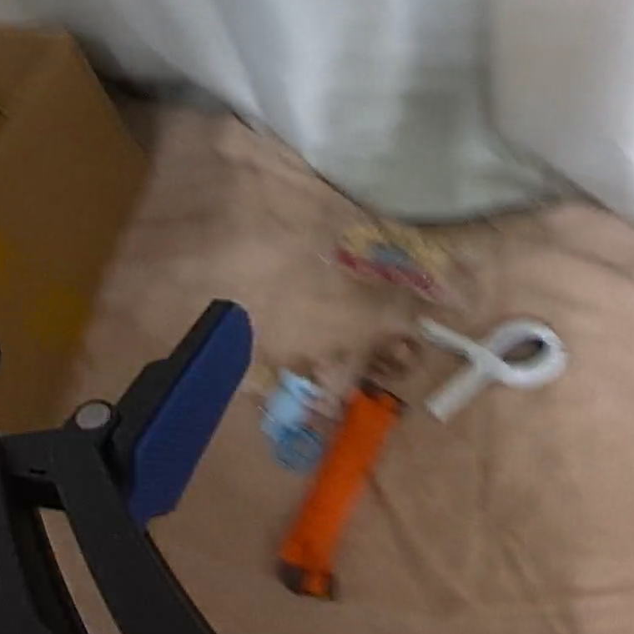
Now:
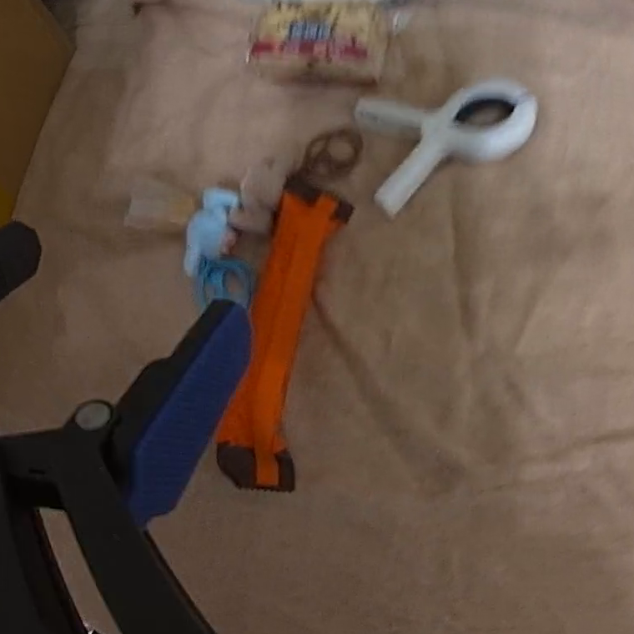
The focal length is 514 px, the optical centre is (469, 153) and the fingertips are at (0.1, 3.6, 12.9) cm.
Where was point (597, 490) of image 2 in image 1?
[557, 629]
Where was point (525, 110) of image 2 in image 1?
[556, 352]
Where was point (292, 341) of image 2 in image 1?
[349, 497]
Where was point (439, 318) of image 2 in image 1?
[464, 498]
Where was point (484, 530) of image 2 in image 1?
out of view
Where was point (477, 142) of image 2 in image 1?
[516, 373]
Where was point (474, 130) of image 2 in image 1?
[514, 363]
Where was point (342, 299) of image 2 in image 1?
[392, 475]
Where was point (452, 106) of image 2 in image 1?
[498, 340]
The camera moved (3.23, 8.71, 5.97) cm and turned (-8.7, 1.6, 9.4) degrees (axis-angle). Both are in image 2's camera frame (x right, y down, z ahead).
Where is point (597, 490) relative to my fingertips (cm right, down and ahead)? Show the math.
Same point in image 1: (557, 629)
Lens distortion: too large to triangulate
Depth by eye ≈ 17.5 cm
Right of the camera ≈ 5.3 cm
Down from the camera ≈ 14.0 cm
Offset = (right, down, depth) − fingertips = (5.3, 14.0, 17.5) − (0.1, 3.6, 12.9) = (5.2, 10.4, 4.6) cm
If I closed now, would that point be between the fingertips? no
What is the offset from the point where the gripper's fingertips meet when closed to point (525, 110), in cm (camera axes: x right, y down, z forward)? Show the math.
Same point in image 1: (556, 352)
Lens distortion: too large to triangulate
Depth by eye ≈ 24.9 cm
Right of the camera = (x − centre x) × depth / focal length = (525 − 469) × 24.9 / 514 = 2.7 cm
Down from the camera = (y − centre y) × depth / focal length = (110 − 153) × 24.9 / 514 = -2.1 cm
Offset = (right, down, depth) − fingertips = (2.7, -2.1, 24.9) − (0.1, 3.6, 12.9) = (2.6, -5.7, 12.0) cm
If I closed now, would that point be between the fingertips? no
